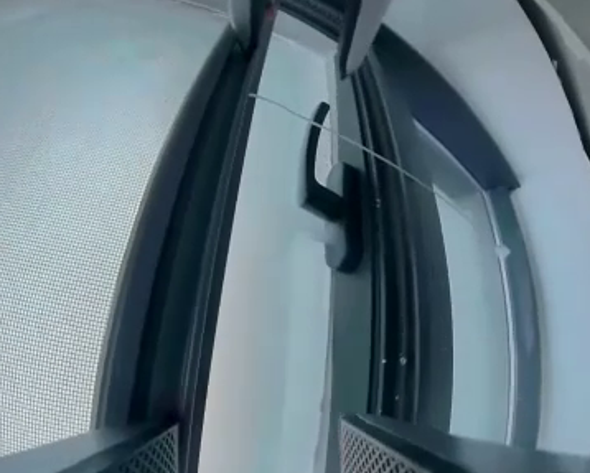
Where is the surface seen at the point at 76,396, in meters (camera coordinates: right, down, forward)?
(-0.138, 0.094, 0.099)

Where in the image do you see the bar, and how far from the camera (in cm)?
[211, 264], 10.7 cm

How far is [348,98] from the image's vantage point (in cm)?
34.1

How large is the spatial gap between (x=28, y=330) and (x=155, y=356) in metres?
0.117

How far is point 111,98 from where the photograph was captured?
202 millimetres

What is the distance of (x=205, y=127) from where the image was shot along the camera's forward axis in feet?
0.438

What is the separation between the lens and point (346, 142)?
305mm

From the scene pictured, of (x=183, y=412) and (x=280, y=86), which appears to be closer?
(x=183, y=412)

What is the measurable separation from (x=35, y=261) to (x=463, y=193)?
3.003ft

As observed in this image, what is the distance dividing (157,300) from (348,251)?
162 millimetres

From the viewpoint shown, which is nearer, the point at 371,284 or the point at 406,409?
the point at 406,409

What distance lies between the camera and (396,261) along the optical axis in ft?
0.667

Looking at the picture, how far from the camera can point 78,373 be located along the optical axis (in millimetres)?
106

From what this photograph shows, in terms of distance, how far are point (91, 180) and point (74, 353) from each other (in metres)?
0.133

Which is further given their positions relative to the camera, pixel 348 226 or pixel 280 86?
pixel 280 86

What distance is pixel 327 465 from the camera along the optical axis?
0.150m

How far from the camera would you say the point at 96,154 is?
0.568ft

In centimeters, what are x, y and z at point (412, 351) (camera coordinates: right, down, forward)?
(9.0, 8.1, 16.4)
